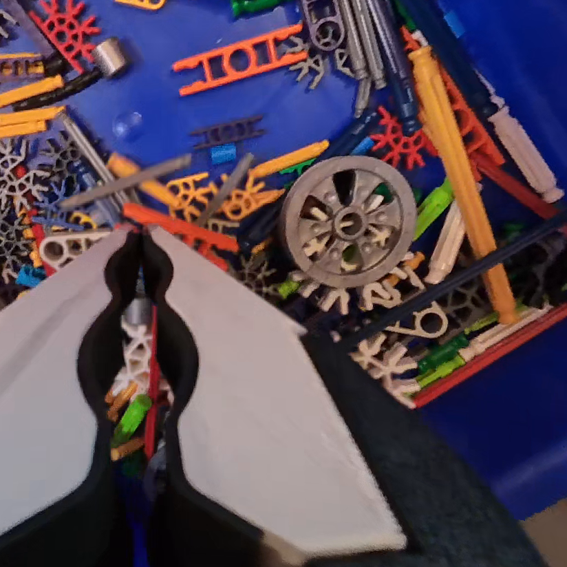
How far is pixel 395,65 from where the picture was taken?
~16.6 cm

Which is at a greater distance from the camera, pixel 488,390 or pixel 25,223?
Pixel 488,390

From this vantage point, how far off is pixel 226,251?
~17.8 cm

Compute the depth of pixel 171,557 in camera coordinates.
~17.1 cm

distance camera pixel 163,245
~11.9 cm

